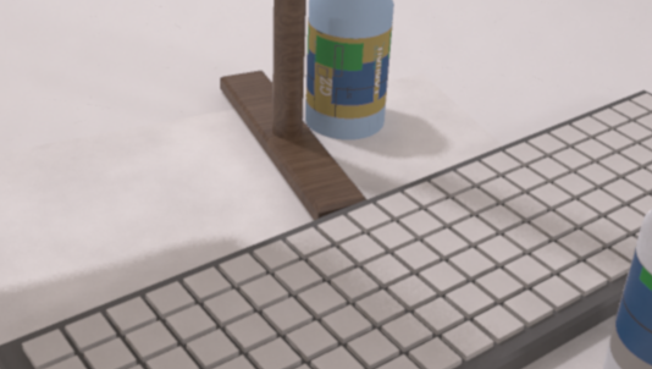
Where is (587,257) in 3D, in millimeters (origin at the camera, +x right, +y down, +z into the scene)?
(131, 36, 470)

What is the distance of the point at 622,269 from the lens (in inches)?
18.07

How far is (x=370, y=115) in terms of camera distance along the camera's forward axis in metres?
0.576

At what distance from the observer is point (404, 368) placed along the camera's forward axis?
15.71 inches

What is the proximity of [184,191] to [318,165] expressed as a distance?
0.247ft

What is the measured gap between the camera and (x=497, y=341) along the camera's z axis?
41.7 centimetres

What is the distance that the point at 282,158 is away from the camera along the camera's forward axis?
539 millimetres

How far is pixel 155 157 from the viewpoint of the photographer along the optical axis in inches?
21.90

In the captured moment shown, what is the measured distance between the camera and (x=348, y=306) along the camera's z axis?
43.0 cm

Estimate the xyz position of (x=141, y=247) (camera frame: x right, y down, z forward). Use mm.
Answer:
(-94, 32, 486)

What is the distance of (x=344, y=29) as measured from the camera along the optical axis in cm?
53.9

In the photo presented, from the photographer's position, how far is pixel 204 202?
20.51 inches

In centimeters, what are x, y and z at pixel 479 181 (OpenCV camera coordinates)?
(8.4, -0.2, 51.8)
